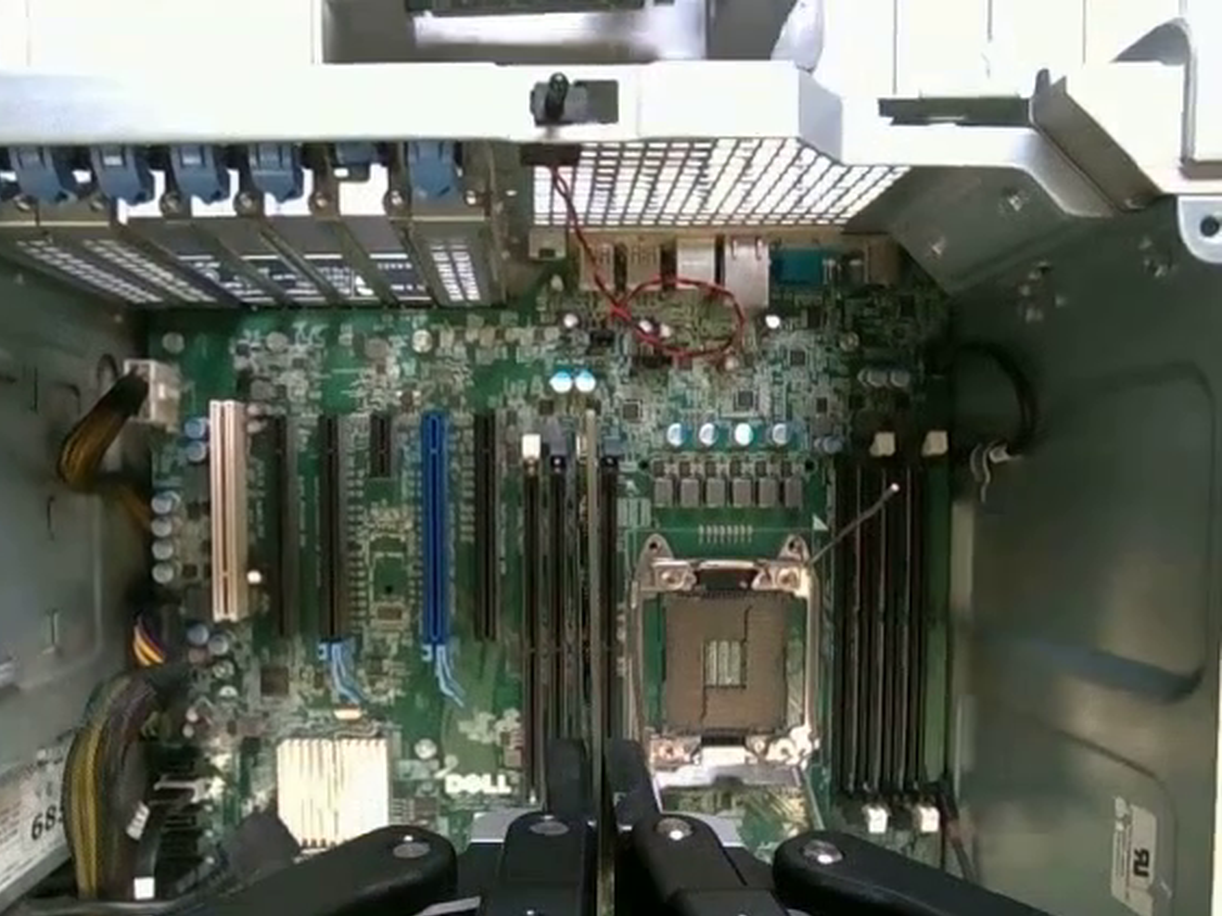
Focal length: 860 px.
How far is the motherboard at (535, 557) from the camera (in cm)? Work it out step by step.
Real size ~ 31.5 cm
Edges: (153, 557), (934, 557)
Size in the image = 934 - 153 = 781 px
Distance from the camera = focal length * real size / size in the image = 860 * 31.5 / 781 = 34.7 cm
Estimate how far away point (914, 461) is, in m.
0.339
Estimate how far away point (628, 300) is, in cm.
34.0
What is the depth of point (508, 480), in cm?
34.6
